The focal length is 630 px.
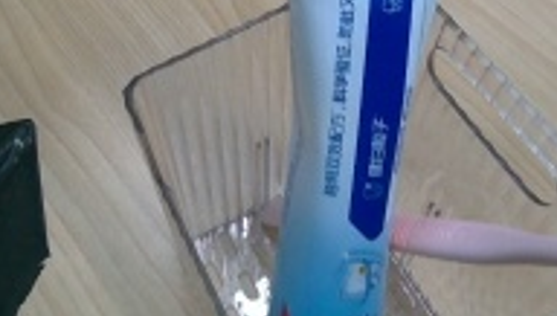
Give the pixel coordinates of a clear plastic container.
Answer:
(201,62)

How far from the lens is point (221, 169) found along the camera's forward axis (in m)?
0.230

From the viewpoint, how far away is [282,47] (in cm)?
19.3

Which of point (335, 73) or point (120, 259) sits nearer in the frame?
point (335, 73)

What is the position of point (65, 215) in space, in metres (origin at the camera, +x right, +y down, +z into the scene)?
(-0.091, 0.024, 0.267)

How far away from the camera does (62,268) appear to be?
10.06 inches

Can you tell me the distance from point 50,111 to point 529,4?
25.5cm

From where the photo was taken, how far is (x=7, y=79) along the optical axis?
0.302 meters

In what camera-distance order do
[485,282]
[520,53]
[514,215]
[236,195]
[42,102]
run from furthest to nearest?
[520,53], [42,102], [236,195], [485,282], [514,215]

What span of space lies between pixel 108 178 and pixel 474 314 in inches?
6.27

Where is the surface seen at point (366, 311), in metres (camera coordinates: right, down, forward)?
(0.024, 0.042, 0.179)

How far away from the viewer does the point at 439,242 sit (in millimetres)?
184

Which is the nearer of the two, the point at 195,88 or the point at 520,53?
the point at 195,88

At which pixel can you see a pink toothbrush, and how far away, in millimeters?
[483, 242], 173 millimeters

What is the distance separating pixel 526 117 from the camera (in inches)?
6.57

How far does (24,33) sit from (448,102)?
22.8cm

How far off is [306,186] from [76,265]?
0.128 m

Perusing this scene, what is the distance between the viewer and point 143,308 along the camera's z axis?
24.8cm

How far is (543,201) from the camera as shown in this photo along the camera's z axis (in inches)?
6.74
